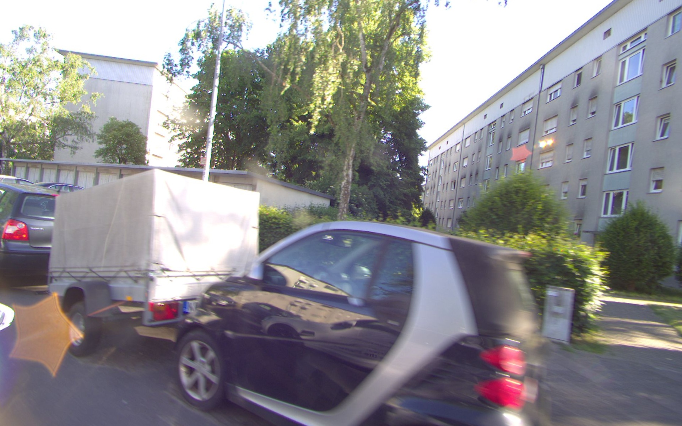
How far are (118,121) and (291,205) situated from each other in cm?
2937

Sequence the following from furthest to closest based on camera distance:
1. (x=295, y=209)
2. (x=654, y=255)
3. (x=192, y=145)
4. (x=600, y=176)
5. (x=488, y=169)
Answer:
(x=488, y=169)
(x=192, y=145)
(x=600, y=176)
(x=295, y=209)
(x=654, y=255)

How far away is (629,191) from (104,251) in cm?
2479

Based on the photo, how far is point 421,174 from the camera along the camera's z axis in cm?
3532

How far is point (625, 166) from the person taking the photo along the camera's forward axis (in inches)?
869

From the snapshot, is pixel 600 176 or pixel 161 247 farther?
pixel 600 176

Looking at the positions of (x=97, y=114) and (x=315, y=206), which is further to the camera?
(x=97, y=114)

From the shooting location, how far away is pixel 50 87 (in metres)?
34.6

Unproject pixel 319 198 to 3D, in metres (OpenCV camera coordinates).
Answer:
(-1.31, -1.30, 19.42)

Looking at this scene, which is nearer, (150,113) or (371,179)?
(371,179)

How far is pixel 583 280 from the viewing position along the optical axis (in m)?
5.17

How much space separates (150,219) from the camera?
300cm

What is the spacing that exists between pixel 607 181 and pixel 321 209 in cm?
1818

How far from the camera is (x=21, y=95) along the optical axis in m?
29.5

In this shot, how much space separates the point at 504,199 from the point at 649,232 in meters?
9.15

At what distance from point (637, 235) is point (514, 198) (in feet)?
28.5

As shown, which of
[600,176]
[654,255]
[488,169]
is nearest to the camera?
[654,255]

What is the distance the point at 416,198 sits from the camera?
31718mm

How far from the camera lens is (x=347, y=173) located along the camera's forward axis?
12783 mm

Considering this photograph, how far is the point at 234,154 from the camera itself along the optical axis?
1303 inches

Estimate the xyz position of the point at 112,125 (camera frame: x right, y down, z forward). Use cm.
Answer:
(-2219, -899, 3372)

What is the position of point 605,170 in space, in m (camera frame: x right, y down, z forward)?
(16.49, -3.17, 22.02)

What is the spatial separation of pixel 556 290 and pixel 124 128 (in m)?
39.1
